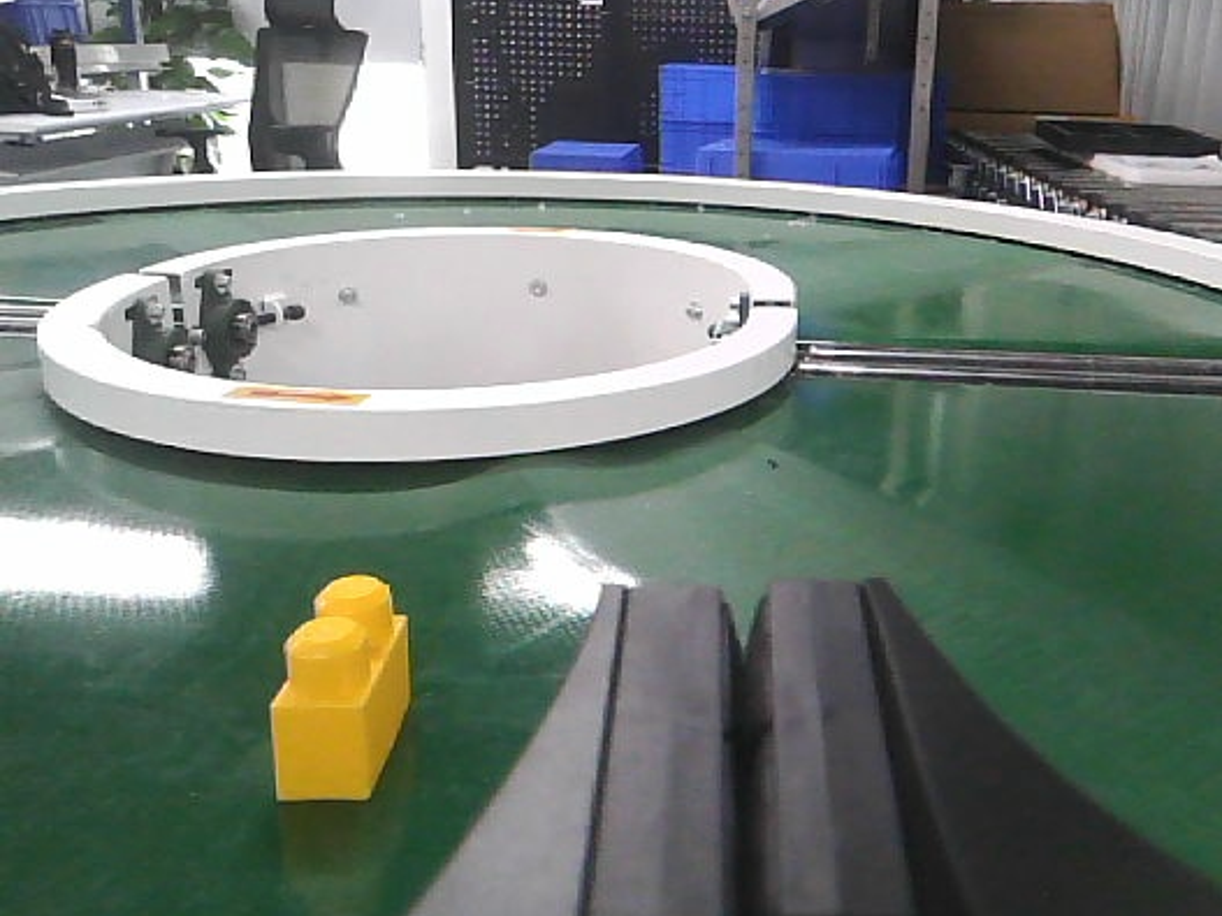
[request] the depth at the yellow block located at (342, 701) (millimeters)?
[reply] Looks like 389 mm.
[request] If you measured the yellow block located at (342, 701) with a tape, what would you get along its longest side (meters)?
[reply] My estimate is 0.078 m.
